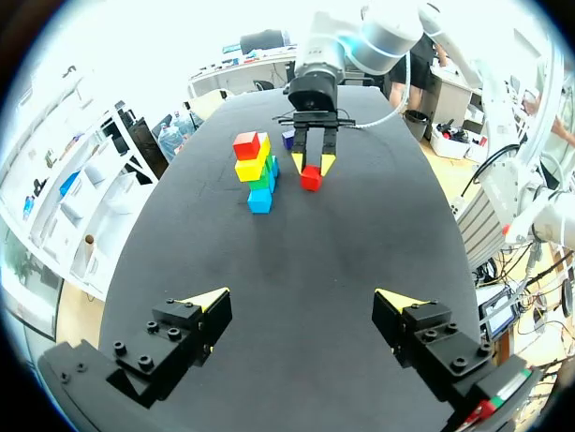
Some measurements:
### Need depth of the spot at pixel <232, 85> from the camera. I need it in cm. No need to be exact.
roughly 268 cm

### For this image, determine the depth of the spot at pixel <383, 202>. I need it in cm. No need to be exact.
roughly 31 cm

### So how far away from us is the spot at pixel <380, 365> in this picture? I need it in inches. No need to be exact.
roughly 6 in

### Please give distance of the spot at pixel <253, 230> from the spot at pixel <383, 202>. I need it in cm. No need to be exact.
roughly 22 cm

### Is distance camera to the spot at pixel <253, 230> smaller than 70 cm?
yes

